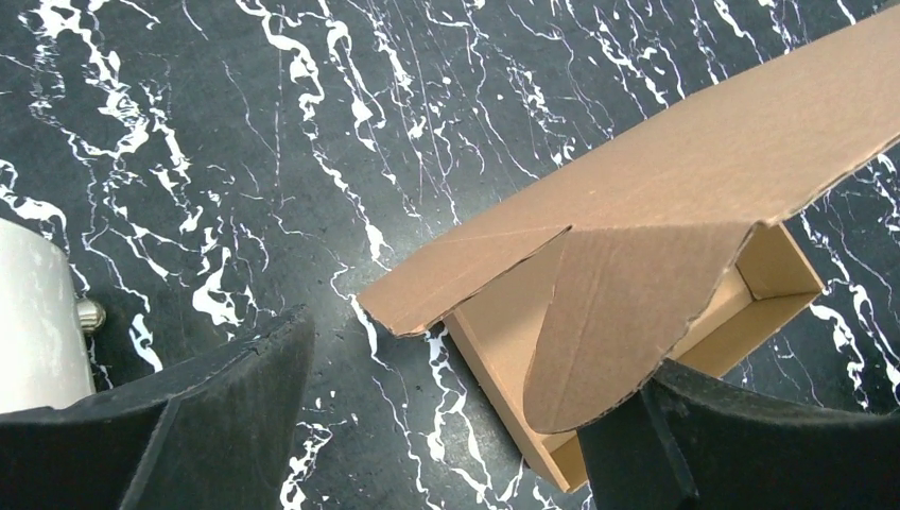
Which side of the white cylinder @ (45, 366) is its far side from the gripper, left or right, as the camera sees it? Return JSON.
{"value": "left"}
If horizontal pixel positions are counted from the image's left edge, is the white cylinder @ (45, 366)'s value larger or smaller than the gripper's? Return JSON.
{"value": "smaller"}
